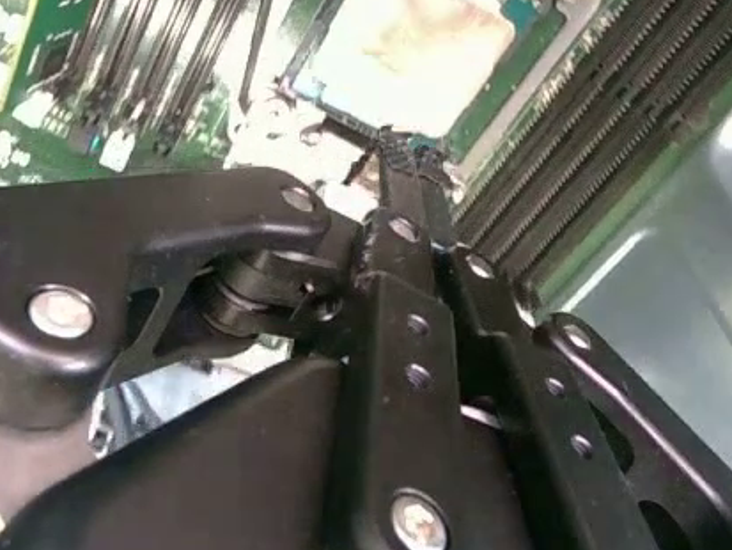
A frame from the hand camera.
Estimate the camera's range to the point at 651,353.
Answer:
approx. 197 millimeters
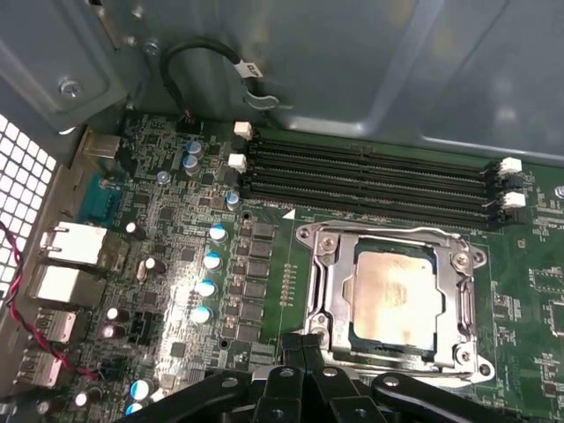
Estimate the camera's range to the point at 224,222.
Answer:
approx. 188 millimeters
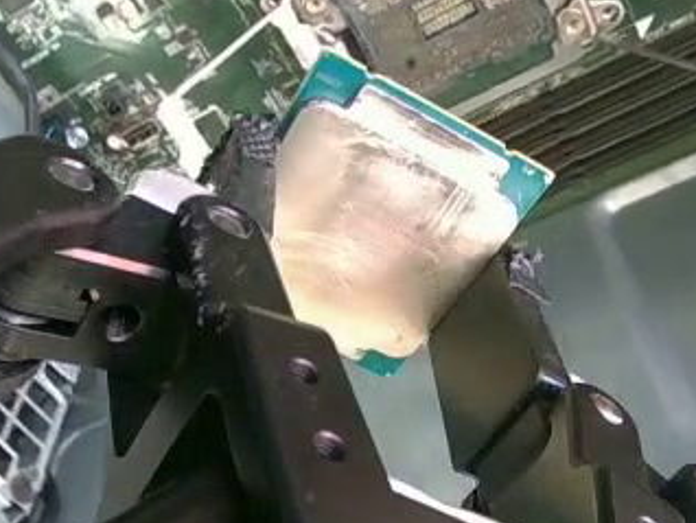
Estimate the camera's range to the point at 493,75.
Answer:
approx. 297 millimeters
